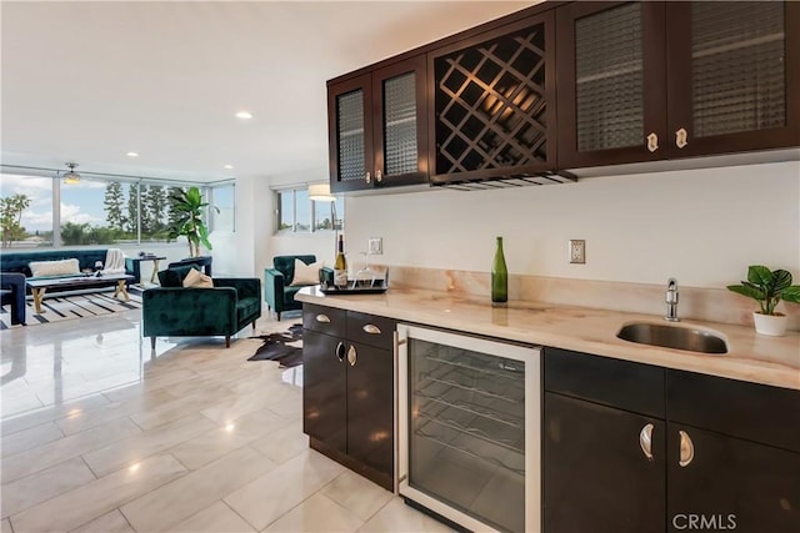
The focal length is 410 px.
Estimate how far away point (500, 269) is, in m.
2.10
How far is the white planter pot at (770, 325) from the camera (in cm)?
145.0
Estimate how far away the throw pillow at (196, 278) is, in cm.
460.2
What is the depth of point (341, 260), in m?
2.63
